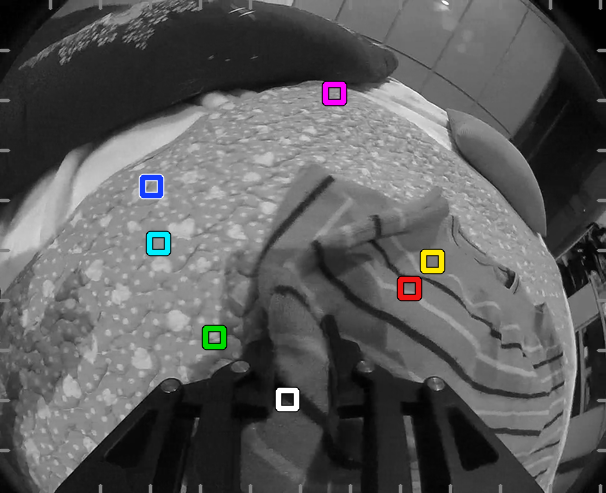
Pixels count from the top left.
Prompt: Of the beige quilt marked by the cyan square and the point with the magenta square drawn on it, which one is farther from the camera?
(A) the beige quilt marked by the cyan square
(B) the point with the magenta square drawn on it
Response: B

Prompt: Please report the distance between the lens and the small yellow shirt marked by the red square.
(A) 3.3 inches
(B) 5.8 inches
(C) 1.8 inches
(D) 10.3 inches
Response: B

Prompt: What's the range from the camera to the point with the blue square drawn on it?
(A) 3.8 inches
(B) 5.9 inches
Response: B

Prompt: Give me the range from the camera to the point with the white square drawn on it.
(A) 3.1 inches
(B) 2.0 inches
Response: A

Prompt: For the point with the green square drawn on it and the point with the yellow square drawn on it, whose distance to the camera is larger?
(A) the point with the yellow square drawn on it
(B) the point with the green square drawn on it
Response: A

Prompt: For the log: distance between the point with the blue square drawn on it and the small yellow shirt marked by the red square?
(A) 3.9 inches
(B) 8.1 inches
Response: B

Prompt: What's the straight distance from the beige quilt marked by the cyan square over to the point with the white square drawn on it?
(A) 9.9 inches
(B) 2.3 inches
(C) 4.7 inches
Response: C

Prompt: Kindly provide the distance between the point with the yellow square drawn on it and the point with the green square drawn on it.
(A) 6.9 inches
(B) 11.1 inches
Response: A

